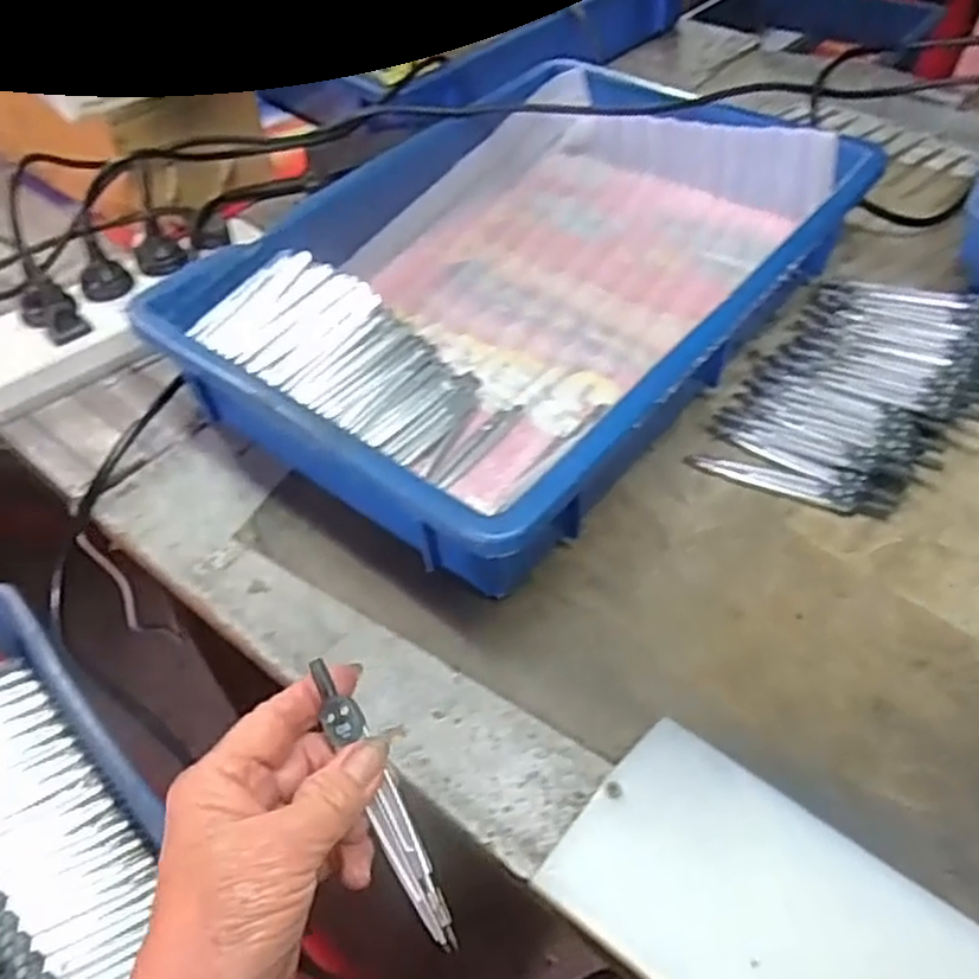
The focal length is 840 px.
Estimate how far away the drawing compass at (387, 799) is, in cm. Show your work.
Edges: (313, 660), (455, 951)
True size ≈ 12.1 cm
Size in the image = sqrt((455 - 313)^2 + (951 - 660)^2) = 324 px
Depth = focal length * true size / size in the image = 840 * 12.1 / 324 = 31.4 cm
